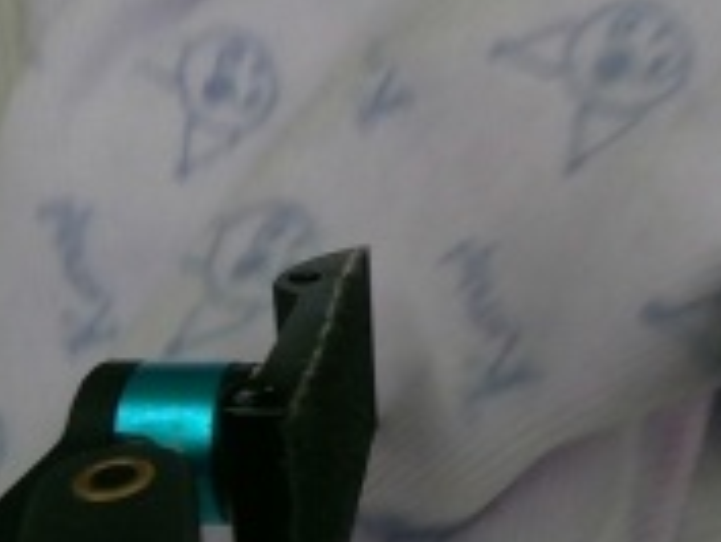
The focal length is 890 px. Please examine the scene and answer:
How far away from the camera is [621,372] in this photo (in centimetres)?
11.2

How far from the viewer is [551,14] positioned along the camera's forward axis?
0.156m

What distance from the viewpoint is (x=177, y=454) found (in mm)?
72

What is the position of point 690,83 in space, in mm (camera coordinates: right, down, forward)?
(52, -29, 133)

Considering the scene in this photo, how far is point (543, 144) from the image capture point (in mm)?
139

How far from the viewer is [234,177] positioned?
0.169 meters

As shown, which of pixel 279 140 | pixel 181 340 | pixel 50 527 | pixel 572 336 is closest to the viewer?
pixel 50 527

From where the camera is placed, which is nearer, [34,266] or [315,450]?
[315,450]

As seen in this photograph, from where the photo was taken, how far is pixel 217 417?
79 millimetres

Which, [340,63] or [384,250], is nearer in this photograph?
[384,250]

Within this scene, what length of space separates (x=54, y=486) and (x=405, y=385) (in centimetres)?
6.4

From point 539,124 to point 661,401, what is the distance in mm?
51

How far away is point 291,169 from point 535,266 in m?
0.051

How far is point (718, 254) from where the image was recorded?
0.113 m

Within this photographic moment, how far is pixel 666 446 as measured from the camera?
0.388 feet

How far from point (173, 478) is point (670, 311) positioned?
0.230 feet

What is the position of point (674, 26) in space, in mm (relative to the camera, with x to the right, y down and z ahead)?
(53, -41, 144)

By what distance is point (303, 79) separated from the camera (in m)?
0.175

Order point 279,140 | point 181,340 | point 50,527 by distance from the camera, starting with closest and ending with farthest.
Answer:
point 50,527
point 181,340
point 279,140

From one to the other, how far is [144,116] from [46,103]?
2.4 centimetres

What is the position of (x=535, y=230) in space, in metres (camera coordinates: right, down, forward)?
(0.026, -0.006, 0.130)

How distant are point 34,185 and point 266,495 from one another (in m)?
0.125

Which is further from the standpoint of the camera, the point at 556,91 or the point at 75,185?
the point at 75,185
